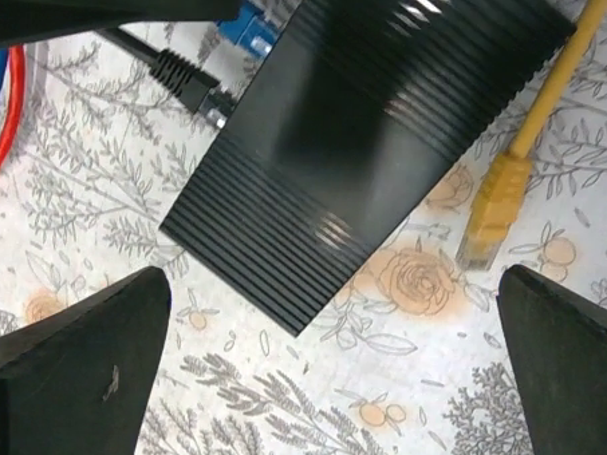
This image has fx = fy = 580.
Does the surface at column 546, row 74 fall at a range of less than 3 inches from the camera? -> no
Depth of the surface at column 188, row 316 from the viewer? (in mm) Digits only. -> 274
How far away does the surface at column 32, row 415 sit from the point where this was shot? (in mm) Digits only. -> 86
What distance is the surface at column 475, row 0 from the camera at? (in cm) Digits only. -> 14.9
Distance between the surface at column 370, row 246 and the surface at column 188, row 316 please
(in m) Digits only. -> 0.117
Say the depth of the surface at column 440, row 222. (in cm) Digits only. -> 20.6
